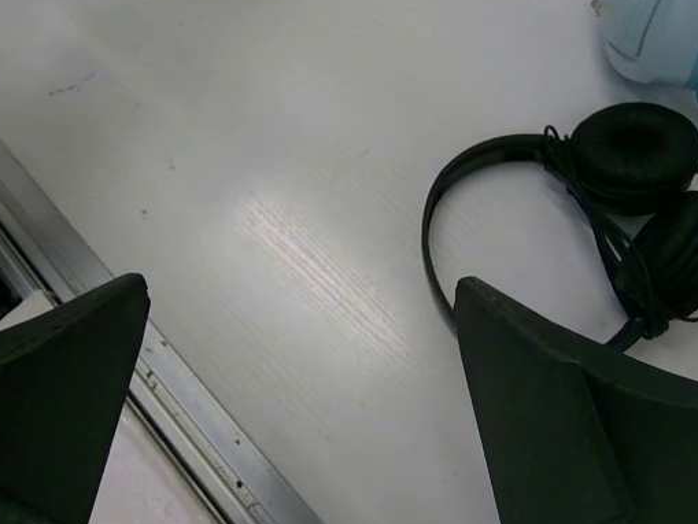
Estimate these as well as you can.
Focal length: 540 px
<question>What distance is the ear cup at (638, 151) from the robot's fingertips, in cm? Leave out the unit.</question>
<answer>25</answer>
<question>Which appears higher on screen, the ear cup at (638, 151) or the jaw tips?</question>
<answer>the ear cup at (638, 151)</answer>
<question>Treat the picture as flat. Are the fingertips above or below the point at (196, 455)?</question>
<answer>above</answer>
